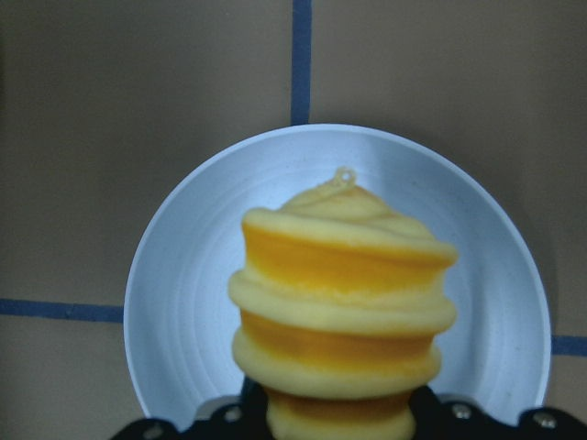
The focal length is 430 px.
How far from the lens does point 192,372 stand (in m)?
0.237

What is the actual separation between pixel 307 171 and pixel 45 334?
0.193 meters

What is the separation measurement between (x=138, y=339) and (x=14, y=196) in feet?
0.406

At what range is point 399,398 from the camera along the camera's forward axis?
104mm

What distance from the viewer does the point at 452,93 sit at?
0.209 metres

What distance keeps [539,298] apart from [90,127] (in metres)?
0.249

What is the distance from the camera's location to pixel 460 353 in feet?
0.701

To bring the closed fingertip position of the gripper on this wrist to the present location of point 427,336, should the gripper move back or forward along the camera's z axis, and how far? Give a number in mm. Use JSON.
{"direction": "back", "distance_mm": 55}

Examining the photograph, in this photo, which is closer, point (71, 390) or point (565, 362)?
point (565, 362)

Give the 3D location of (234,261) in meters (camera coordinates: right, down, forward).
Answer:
(-0.034, 0.023, 0.235)

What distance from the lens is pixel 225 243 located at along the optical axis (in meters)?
0.234

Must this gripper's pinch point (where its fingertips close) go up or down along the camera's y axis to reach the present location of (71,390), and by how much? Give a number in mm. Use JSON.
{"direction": "down", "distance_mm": 48}

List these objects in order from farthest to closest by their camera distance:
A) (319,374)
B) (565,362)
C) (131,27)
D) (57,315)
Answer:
(57,315), (131,27), (565,362), (319,374)

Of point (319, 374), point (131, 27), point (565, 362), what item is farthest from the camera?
point (131, 27)

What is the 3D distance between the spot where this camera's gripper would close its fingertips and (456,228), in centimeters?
9.5

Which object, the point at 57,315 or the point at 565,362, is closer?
the point at 565,362

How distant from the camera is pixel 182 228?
22.3 centimetres

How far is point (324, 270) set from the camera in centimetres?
9.8

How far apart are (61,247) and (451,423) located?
237 millimetres

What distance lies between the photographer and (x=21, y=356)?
26.8 centimetres

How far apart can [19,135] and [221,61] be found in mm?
134

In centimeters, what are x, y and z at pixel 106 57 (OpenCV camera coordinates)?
(-10.7, -9.2, 24.2)

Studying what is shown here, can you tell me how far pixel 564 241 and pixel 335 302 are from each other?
162mm

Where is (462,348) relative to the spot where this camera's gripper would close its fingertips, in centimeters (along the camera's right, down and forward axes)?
(7.2, 0.7, 5.3)

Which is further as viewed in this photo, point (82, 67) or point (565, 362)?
point (82, 67)

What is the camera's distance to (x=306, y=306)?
96 mm

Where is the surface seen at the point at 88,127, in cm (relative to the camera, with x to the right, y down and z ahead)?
(-12.0, -5.3, 24.7)
